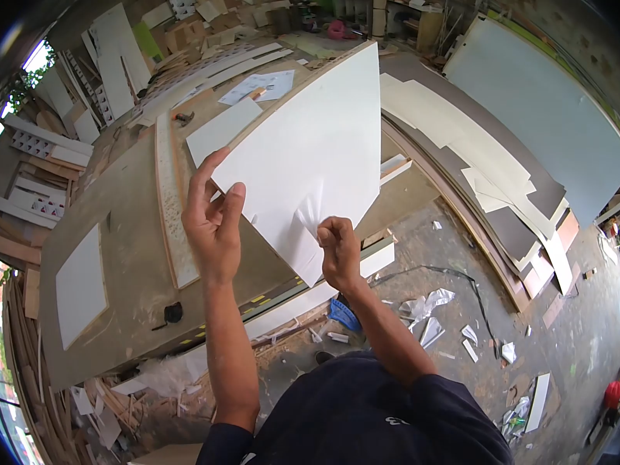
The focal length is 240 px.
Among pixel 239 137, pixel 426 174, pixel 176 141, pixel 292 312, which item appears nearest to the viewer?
pixel 239 137

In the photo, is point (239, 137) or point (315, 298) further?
point (315, 298)

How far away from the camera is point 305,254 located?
512 millimetres

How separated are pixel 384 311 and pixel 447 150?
5.668ft

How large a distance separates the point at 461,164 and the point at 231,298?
1866 mm

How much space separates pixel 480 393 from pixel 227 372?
5.068ft

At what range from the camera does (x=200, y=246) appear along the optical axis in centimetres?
24.3

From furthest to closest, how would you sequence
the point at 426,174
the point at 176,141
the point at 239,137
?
1. the point at 426,174
2. the point at 176,141
3. the point at 239,137

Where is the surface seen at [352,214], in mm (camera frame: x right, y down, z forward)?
(110, -48, 617)

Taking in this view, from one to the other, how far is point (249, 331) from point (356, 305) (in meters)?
1.09

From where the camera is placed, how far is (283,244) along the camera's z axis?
0.43m

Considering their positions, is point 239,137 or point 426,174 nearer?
point 239,137

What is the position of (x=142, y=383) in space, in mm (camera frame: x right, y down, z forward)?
(-1172, 1010, 1094)

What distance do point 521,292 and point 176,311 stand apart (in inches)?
76.31

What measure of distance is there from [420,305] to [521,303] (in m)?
0.81

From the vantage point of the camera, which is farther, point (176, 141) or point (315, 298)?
point (315, 298)

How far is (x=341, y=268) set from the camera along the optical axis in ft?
1.21

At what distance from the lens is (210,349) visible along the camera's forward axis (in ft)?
0.96

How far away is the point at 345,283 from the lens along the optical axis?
378 millimetres

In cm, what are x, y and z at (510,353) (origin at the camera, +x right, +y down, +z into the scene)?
(132.2, 77.8, 100.2)

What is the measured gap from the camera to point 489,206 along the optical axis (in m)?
1.37

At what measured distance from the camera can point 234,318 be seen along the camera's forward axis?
0.988 ft

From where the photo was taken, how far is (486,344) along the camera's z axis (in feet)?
3.54
